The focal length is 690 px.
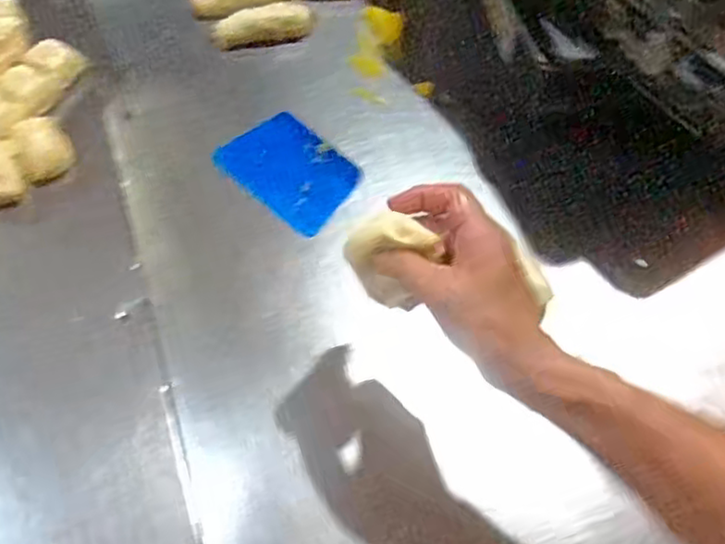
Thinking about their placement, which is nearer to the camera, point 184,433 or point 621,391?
point 621,391

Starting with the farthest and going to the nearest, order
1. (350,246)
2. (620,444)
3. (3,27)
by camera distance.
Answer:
(3,27)
(350,246)
(620,444)

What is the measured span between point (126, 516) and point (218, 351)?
14.1 cm

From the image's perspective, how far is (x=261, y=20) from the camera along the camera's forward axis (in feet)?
2.260

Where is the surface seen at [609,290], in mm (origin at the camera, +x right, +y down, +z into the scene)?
(217, 16, 613)

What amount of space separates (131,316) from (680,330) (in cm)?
46.5

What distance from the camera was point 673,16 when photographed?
51.1 centimetres

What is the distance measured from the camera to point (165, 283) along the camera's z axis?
600 mm

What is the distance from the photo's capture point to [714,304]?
1.961ft

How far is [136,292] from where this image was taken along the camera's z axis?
1.955ft

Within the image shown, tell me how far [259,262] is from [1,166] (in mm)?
241

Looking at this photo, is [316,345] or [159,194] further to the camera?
[159,194]

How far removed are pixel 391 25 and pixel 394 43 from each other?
0.024 m

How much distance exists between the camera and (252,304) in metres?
0.591

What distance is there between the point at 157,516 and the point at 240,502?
0.060m

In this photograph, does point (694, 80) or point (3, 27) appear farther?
point (3, 27)

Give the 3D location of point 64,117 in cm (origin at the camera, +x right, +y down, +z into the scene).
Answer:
(-29.1, -15.1, 66.4)

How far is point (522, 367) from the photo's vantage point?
0.382 metres

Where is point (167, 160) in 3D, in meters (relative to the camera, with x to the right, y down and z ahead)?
(-0.187, -0.107, 0.657)

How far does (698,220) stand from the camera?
61.3cm

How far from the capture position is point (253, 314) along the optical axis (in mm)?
587

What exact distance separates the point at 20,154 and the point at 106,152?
79 millimetres

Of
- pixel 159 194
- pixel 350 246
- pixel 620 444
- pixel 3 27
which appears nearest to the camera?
pixel 620 444
